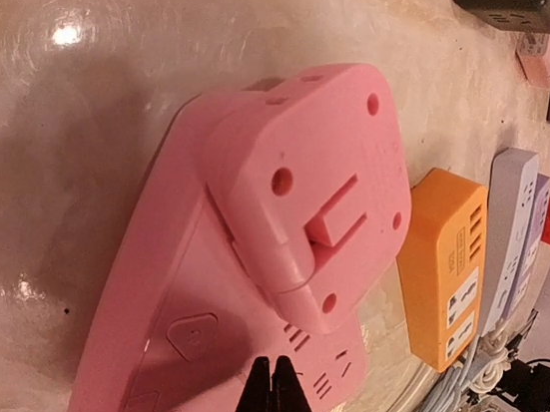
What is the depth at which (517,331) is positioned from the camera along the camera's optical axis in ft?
1.78

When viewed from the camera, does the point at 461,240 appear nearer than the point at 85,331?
No

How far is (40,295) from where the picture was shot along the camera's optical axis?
9.6 centimetres

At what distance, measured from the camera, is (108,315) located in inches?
3.37

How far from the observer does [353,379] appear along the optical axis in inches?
5.99

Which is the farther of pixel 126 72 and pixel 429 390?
pixel 429 390

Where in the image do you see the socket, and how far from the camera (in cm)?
[171, 344], 8.0 cm

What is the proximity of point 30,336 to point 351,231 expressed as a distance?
0.11m

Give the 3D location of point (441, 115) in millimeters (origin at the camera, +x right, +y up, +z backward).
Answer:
(92, 49, -175)

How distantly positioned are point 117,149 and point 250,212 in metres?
0.05

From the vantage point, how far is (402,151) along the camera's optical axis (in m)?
0.10

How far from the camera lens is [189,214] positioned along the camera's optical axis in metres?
0.08

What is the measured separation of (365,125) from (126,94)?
68mm

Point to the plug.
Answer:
[315, 185]

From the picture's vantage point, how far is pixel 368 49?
0.441ft

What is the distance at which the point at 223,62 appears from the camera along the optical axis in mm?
105

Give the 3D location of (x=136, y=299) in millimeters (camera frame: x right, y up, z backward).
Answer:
(-34, -23, -80)

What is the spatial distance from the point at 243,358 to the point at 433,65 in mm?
161

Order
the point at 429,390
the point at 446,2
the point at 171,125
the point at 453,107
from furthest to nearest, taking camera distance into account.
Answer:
the point at 429,390 → the point at 453,107 → the point at 446,2 → the point at 171,125
